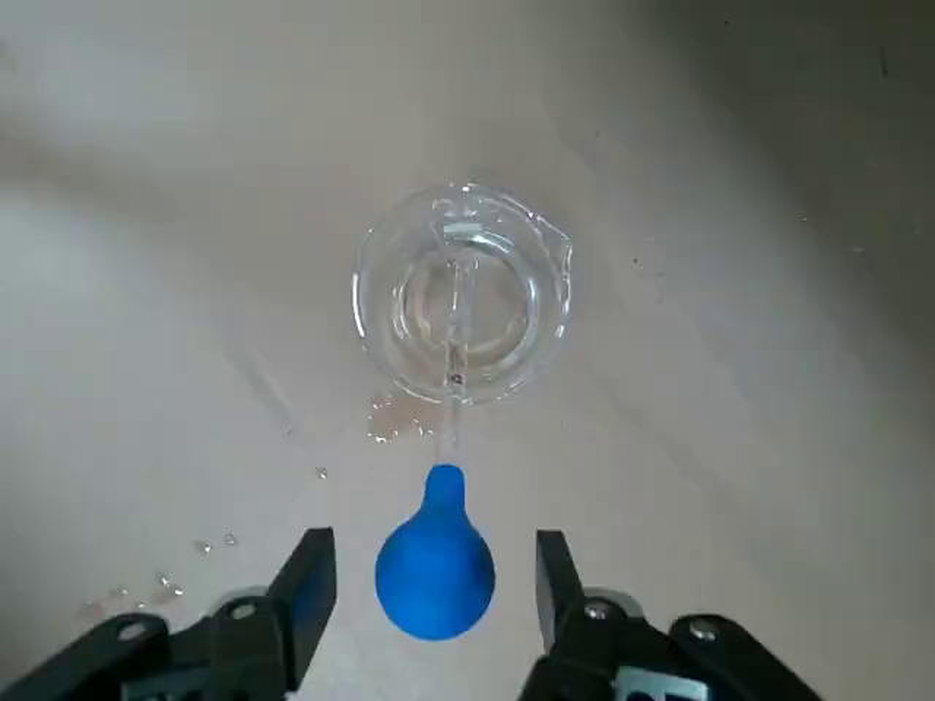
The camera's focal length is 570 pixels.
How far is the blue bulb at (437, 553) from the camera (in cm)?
15.8
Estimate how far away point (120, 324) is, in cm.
35.6
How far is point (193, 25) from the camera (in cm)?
35.0
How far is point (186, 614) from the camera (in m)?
0.362
